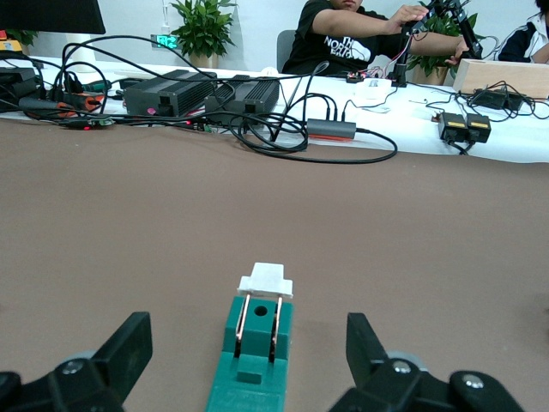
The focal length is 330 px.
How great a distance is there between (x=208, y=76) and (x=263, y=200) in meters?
0.518

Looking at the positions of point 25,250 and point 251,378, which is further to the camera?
point 25,250

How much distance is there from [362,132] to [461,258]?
363mm

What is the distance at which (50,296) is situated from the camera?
284mm

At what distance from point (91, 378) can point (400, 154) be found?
1.883ft

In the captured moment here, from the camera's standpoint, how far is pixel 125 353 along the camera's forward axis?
0.124 m

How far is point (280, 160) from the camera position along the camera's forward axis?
53.8 cm

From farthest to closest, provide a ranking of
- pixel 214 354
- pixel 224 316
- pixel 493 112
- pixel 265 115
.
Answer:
1. pixel 493 112
2. pixel 265 115
3. pixel 224 316
4. pixel 214 354

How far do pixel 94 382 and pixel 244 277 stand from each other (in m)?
0.148

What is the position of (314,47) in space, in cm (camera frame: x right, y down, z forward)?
(17.4, -75.4, 153.9)

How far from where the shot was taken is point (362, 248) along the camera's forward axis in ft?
1.175

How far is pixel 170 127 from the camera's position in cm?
64.7

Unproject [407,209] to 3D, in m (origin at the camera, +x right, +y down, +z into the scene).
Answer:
(0.169, 0.000, 0.428)

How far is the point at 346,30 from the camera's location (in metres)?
1.335

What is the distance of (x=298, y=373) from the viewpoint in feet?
0.770

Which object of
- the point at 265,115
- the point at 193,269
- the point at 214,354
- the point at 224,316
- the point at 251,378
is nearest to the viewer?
the point at 251,378

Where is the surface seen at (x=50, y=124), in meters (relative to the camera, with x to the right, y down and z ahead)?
(-0.438, -0.164, 0.636)

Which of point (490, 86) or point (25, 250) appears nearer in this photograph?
point (25, 250)

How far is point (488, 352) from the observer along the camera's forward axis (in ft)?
0.837

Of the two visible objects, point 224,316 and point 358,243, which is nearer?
point 224,316

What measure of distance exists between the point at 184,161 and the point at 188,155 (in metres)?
0.023

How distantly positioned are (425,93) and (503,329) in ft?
3.067

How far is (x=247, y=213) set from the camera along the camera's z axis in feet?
1.333
